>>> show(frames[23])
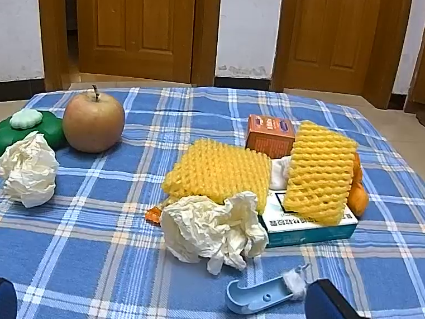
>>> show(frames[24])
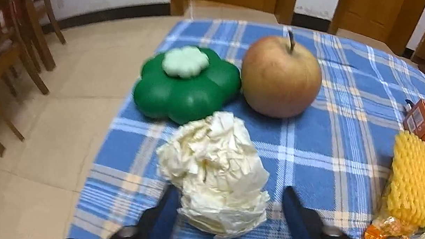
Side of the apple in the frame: right.
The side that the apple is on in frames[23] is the left.
